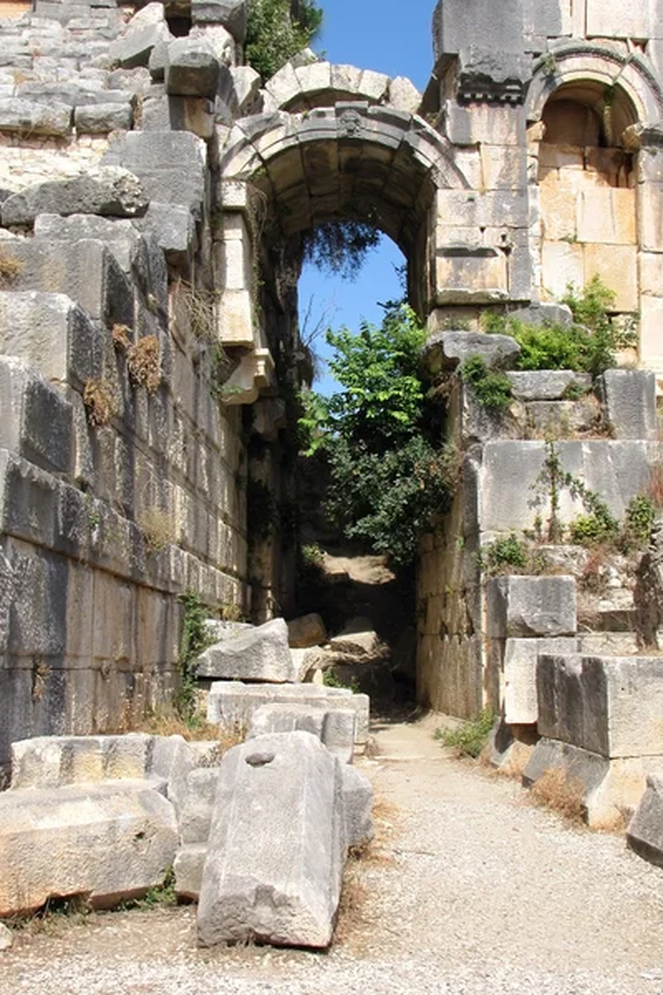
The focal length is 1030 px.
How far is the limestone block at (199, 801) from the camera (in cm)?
451.6
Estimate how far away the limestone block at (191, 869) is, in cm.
420.7
